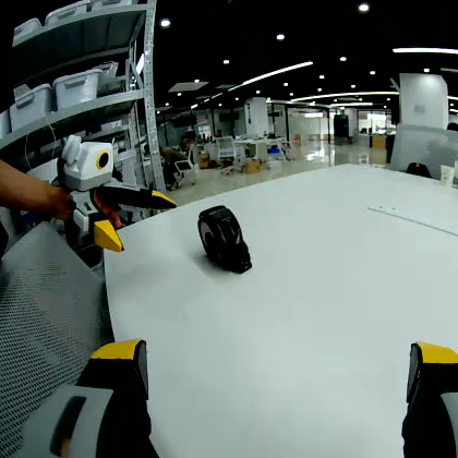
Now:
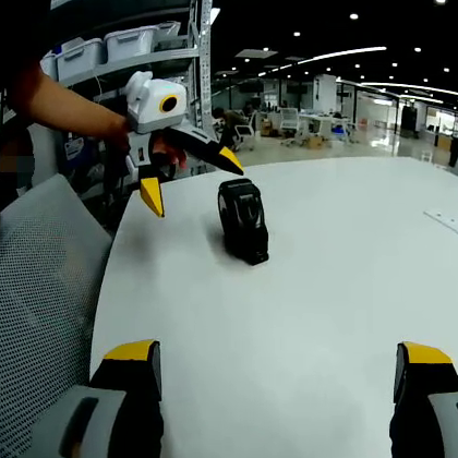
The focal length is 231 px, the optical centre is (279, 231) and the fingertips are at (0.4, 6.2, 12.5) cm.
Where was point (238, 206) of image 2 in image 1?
[221, 228]
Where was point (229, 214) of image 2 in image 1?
[214, 236]
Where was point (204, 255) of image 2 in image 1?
[195, 273]
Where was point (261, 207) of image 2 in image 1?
[238, 226]
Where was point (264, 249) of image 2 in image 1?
[247, 259]
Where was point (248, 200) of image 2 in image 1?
[228, 221]
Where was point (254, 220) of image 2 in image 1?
[235, 238]
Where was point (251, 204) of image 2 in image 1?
[232, 224]
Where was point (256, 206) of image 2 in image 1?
[235, 226]
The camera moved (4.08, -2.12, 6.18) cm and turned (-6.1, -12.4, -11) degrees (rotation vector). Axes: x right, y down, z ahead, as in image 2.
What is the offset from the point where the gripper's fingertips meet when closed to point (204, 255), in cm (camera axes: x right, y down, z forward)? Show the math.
In image 1: (195, 273)
Lens distortion: small
Corrected for the turn = (195, 273) rotated by (6.1, 12.4, 11) degrees = (245, 235)
Parallax in x = 245 - 204 = 41 px
Pixels from centre = 245 - 279 = -34 px
Depth = (focal length * move right - pixels from centre * move ahead) / parallax = (231 * 4.08 - (-34) * 6.18) / 41 = (942.48 - (-210.12)) / 41 = 1152.6 / 41 = 28.1 cm
Right of the camera ≈ -9.4 cm
Down from the camera ≈ 3.0 cm
From the fingertips = (right, down, depth) - fingertips = (-9.4, 3.0, 28.1) - (0.4, 6.2, 12.5) = (-9.8, -3.2, 15.6) cm
Between the fingers? no
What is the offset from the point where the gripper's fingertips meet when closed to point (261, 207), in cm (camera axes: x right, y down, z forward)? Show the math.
In image 1: (238, 226)
Lens distortion: small
Corrected for the turn = (238, 226) rotated by (6.1, 12.4, 11) degrees = (292, 199)
Parallax in x = 292 - 261 = 31 px
Pixels from centre = 292 - 279 = 13 px
Depth = (focal length * move right - pixels from centre * move ahead) / parallax = (231 * 4.08 - 13 * 6.18) / 31 = (942.48 - 80.34) / 31 = 862.14 / 31 = 27.8 cm
Right of the camera = (x - centre x) * depth / focal length = (261 - 279) * 27.8 / 231 = -2.2 cm
Down from the camera = (y - centre y) * depth / focal length = (207 - 231) * 27.8 / 231 = -2.9 cm
From the fingertips = (right, down, depth) - fingertips = (-2.2, -2.9, 27.8) - (0.4, 6.2, 12.5) = (-2.6, -9.1, 15.3) cm
Between the fingers? no
